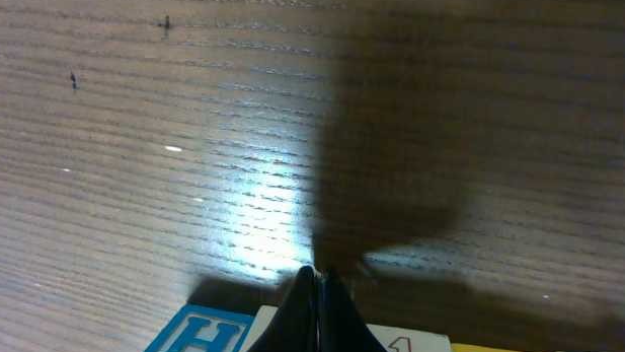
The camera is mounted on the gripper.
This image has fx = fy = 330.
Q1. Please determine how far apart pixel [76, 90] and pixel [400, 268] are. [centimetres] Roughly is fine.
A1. Straight line: 11 cm.

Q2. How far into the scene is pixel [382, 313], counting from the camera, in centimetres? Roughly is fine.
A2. 10 cm or so.

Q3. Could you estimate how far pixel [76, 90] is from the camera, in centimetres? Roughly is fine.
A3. Around 10 cm.

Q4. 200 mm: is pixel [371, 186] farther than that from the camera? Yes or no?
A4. no

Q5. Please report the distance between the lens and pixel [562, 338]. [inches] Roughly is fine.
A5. It's 4 in away.

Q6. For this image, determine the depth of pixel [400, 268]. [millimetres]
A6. Roughly 98 mm from the viewpoint.

